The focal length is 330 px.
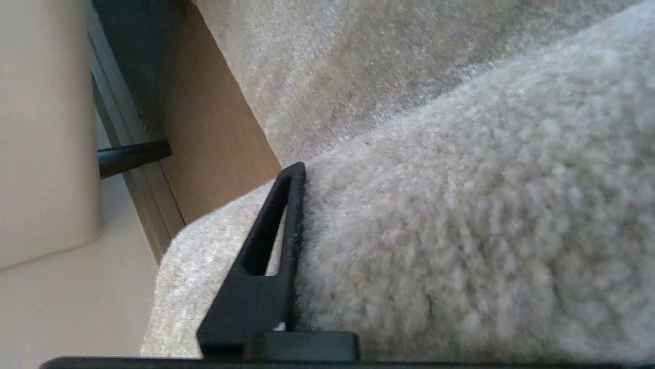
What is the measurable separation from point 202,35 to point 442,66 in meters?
0.311

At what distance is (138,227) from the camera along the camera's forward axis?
0.546m

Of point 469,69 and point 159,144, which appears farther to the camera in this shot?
point 159,144

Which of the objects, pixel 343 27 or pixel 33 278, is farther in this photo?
pixel 33 278

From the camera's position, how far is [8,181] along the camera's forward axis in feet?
1.128

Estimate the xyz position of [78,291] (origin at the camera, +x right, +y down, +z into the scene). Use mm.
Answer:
(-377, 161, 489)

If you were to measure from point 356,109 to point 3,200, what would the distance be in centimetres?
40.6

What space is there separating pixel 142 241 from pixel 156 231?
0.084 feet

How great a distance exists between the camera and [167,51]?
459 millimetres

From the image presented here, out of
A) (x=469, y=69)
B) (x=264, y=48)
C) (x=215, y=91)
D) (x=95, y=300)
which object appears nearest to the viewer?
(x=469, y=69)

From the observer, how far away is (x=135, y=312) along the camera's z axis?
524 millimetres

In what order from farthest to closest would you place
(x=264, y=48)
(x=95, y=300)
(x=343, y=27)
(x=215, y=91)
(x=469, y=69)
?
(x=95, y=300) > (x=215, y=91) > (x=264, y=48) > (x=343, y=27) > (x=469, y=69)

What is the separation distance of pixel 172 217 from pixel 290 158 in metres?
0.365

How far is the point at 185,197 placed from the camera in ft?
1.793

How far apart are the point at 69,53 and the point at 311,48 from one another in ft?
0.707

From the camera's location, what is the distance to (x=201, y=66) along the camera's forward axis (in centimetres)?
39.9

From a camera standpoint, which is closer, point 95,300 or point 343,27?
point 343,27

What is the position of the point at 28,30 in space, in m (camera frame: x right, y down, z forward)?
(-0.234, -0.120, 0.253)

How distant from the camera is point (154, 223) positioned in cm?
56.1

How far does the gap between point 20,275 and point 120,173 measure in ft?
0.626

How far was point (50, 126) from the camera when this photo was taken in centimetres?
32.1

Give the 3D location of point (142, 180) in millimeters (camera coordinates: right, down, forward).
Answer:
(-321, -7, 560)

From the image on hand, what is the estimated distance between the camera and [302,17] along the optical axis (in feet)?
0.795
